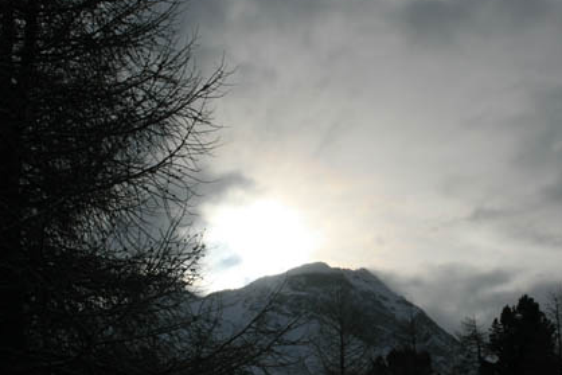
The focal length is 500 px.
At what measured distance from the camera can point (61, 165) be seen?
484 centimetres

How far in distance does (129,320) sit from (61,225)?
1.41 metres

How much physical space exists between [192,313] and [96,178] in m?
1.65

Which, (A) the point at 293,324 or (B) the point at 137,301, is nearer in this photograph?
(B) the point at 137,301

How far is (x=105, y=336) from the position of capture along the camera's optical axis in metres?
4.13

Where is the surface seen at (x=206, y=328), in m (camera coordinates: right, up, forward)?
(-0.72, -1.38, 4.82)

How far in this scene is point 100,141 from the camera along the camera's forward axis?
168 inches

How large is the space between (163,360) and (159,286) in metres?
0.95

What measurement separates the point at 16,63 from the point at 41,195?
1.21 meters

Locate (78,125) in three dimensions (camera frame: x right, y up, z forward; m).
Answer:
(-1.81, 0.54, 4.66)

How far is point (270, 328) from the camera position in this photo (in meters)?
4.42

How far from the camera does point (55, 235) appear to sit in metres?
4.95

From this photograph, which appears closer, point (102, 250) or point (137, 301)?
point (137, 301)

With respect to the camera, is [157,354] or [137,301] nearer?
[137,301]

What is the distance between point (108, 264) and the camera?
4725 millimetres

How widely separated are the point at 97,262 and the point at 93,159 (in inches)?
48.2

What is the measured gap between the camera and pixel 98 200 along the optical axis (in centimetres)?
472

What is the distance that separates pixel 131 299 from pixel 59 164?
1628 millimetres

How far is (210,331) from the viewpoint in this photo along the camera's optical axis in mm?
4427

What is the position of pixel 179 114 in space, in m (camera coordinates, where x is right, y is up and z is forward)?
(-1.04, 0.74, 5.28)

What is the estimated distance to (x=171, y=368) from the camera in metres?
3.65
